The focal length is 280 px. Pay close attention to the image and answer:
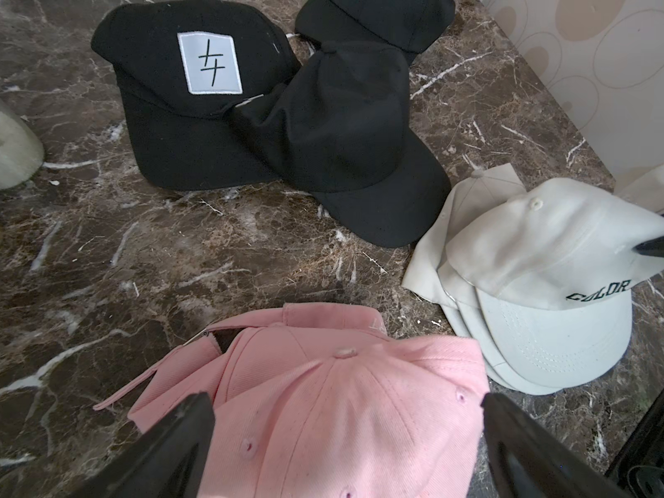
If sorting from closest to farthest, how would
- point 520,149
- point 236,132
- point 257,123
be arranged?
point 257,123 < point 236,132 < point 520,149

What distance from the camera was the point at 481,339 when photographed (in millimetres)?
283

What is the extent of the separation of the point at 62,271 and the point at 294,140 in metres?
0.215

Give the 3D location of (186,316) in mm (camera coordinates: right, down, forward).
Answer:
(-125, 54, 247)

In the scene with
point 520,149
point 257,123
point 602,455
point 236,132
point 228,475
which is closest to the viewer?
point 228,475

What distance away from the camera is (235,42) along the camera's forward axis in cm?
27.9

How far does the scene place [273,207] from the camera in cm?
30.0

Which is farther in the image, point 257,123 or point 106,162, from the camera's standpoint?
point 106,162

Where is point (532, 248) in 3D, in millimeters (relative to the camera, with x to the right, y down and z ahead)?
(164, 0, 219)

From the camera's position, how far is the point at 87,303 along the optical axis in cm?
23.4

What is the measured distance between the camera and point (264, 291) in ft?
0.882

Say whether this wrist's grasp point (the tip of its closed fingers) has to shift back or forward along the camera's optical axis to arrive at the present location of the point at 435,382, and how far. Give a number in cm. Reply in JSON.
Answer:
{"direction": "forward", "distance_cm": 5.1}

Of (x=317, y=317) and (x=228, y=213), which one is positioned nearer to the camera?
(x=317, y=317)

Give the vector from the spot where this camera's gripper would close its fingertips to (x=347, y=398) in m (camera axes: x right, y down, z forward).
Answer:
(0.003, 0.019, 0.041)

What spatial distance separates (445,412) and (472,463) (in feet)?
0.136

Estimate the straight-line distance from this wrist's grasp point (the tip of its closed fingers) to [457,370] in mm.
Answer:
91

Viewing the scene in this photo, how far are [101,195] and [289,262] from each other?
17.9 centimetres

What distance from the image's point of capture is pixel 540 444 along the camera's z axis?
0.067m

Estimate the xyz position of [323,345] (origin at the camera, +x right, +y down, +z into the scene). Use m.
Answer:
(-0.005, 0.062, 0.193)

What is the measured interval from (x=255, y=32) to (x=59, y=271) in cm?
27.5

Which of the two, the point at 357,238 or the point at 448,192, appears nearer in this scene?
the point at 357,238

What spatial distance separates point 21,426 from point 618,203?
1.479 ft

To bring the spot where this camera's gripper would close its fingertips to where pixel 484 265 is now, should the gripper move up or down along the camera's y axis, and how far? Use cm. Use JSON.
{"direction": "up", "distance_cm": 3.5}

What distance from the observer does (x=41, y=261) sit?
237mm

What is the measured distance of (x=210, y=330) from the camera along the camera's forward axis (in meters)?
0.229

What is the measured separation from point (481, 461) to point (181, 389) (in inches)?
10.77

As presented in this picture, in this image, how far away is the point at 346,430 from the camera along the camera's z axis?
13.0 cm
